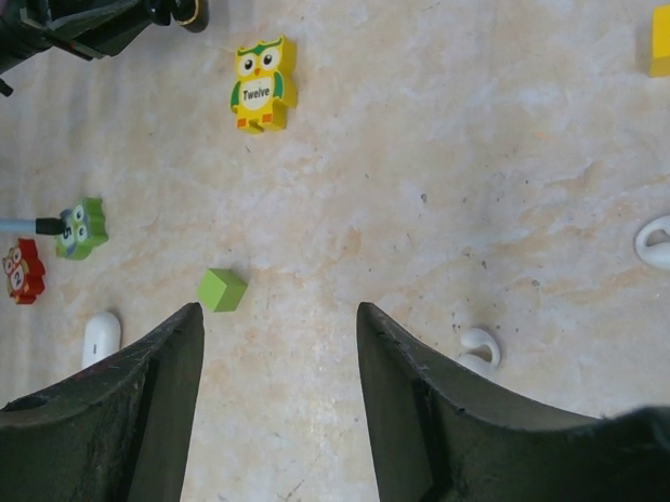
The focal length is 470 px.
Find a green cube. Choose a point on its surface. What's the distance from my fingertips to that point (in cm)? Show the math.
Where the fingertips would meet: pixel (280, 310), depth ≈ 14.9 cm
Green cube: pixel (223, 288), depth ≈ 35.8 cm
Forward = object depth - fingertip depth = 35.8 - 14.9 = 20.9 cm
Right of the fingertips ≈ -4.9 cm
Down from the fingertips ≈ 1.2 cm
Straight-line distance = √(forward² + right² + down²) = √(20.9² + (-4.9)² + 1.2²) = 21.5 cm
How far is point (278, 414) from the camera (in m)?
0.350
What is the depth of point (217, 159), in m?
0.408
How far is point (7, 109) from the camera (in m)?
0.644
